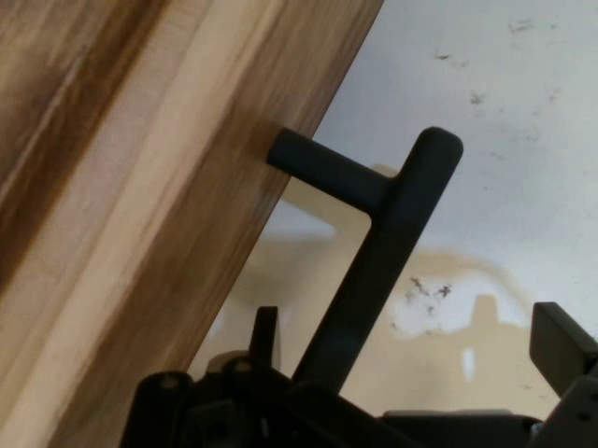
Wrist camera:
- Is pixel x=185, y=167 nearer the camera than pixel x=435, y=308, or is it the reverse?
= pixel x=185, y=167
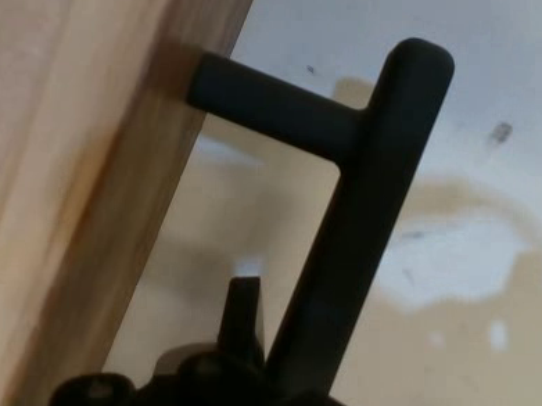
- Is the handle at x=366, y=197 nearer the camera than pixel x=484, y=125, or is it the reverse?
= handle at x=366, y=197
